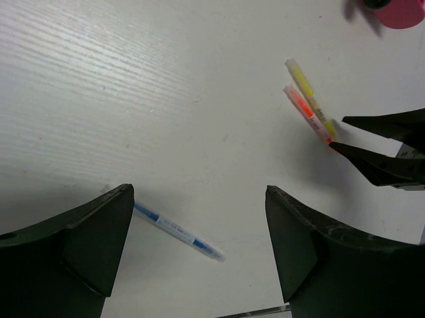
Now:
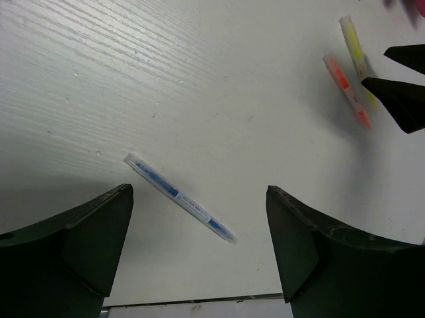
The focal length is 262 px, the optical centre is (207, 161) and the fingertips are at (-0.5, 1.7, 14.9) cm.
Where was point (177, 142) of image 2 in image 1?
[153, 168]
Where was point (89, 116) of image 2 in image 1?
[63, 153]
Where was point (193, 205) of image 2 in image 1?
[175, 227]
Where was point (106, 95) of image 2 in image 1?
[78, 132]
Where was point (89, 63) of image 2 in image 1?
[58, 103]
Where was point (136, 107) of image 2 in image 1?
[109, 140]
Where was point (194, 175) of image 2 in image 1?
[174, 199]
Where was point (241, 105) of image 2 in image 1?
[213, 126]
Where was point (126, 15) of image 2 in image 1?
[92, 55]
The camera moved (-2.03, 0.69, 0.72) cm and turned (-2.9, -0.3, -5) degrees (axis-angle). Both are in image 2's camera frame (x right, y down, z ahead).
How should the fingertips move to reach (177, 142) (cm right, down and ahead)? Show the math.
In image 1: (153, 168)
Lens distortion: small
Without the rotation = (153, 168) rotated by (2.9, 0.3, 5) degrees = (155, 150)
Parallax in x = 155 − 177 = -22 px
Pixels from centre = 155 − 207 = -52 px
Depth = (focal length × move right − pixels from centre × move ahead) ÷ parallax = (262 × (-2.03) − (-52) × 0.72) ÷ (-22) = (-531.86 − (-37.44)) ÷ (-22) = -494.42 ÷ (-22) = 22.5 cm
Right of the camera = (x − centre x) × depth ÷ focal length = (177 − 207) × 22.5 ÷ 262 = -2.6 cm
Down from the camera = (y − centre y) × depth ÷ focal length = (142 − 161) × 22.5 ÷ 262 = -1.6 cm
Offset = (right, down, depth) − fingertips = (-2.6, -1.6, 22.5) − (-0.5, 1.7, 14.9) = (-2.1, -3.3, 7.6) cm
Between the fingers? no
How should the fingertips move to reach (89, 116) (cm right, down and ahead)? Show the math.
In image 1: (63, 153)
Lens distortion: small
Without the rotation = (63, 153) rotated by (2.9, 0.3, 5) degrees = (66, 127)
Parallax in x = 66 − 89 = -23 px
Pixels from centre = 66 − 207 = -141 px
Depth = (focal length × move right − pixels from centre × move ahead) ÷ parallax = (262 × (-2.03) − (-141) × 0.72) ÷ (-23) = (-531.86 − (-101.52)) ÷ (-23) = -430.34 ÷ (-23) = 18.7 cm
Right of the camera = (x − centre x) × depth ÷ focal length = (89 − 207) × 18.7 ÷ 262 = -8.4 cm
Down from the camera = (y − centre y) × depth ÷ focal length = (116 − 161) × 18.7 ÷ 262 = -3.2 cm
Offset = (right, down, depth) − fingertips = (-8.4, -3.2, 18.7) − (-0.5, 1.7, 14.9) = (-7.9, -4.9, 3.8) cm
Between the fingers? no
